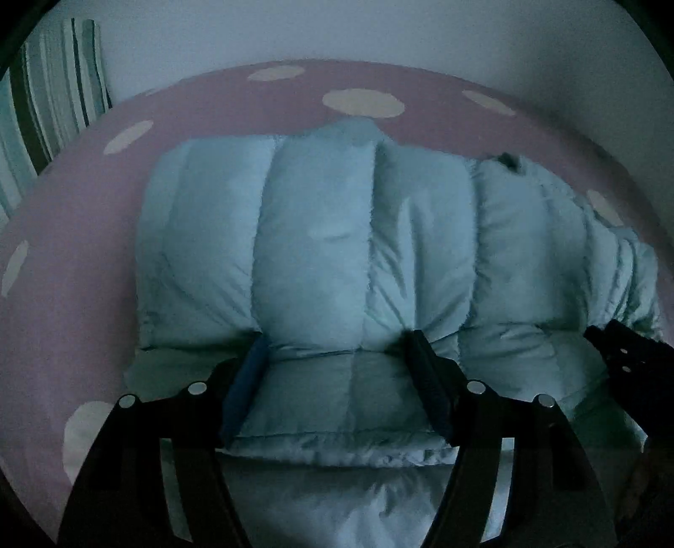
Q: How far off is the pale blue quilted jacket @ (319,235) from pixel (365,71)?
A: Roughly 0.472 metres.
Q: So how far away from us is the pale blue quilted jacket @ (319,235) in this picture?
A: Depth: 0.124 metres.
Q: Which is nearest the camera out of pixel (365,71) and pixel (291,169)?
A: Closer: pixel (291,169)
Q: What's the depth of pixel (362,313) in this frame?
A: About 0.120 metres.
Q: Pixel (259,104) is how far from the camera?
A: Roughly 0.291 metres from the viewpoint.
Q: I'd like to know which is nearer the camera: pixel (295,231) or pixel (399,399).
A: The nearer one is pixel (399,399).
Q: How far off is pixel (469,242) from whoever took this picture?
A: It's roughly 0.131 metres from the lens.
